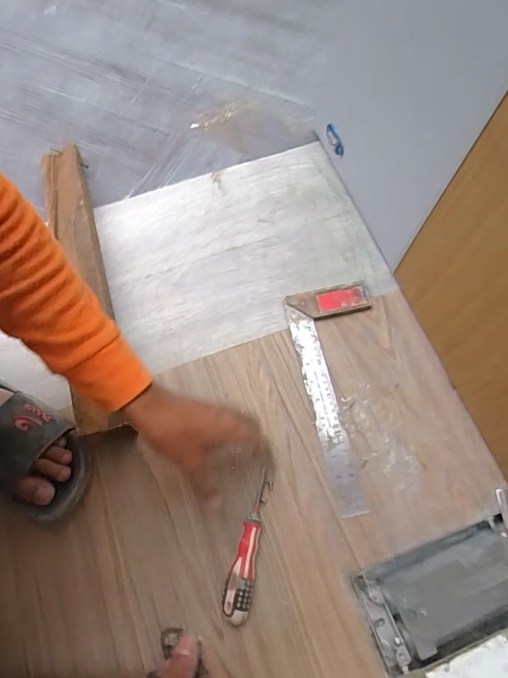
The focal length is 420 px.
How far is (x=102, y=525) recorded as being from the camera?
509 millimetres

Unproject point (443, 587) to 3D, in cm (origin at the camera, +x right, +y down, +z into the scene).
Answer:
(21.9, 28.8, 49.0)

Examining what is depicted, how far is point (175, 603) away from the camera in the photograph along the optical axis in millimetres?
474

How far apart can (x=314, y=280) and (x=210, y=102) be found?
0.398 metres

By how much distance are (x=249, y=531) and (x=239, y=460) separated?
0.081 metres

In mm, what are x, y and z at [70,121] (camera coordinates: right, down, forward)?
(-318, -376, 730)

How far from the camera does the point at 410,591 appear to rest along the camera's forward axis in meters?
0.489

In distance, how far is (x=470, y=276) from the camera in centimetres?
47.7

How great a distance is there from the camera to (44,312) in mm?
338

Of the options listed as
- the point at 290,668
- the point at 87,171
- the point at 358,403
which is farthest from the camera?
the point at 87,171

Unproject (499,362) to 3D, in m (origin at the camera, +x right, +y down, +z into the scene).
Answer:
(0.274, 0.026, 0.478)

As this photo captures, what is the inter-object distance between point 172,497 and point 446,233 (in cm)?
45.3

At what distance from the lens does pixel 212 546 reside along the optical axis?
1.640 ft

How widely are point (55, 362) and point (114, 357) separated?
54mm

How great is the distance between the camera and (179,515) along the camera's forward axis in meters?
0.513

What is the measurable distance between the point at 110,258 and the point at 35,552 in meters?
0.409

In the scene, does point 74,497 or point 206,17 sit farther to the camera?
point 206,17

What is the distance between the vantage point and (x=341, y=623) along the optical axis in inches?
18.85

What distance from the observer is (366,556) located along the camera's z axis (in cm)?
50.5

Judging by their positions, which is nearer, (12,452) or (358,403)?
(12,452)

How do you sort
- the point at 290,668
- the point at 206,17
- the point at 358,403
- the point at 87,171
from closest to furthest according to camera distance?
the point at 290,668, the point at 358,403, the point at 87,171, the point at 206,17

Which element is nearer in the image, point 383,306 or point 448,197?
point 448,197

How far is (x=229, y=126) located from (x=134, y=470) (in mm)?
580
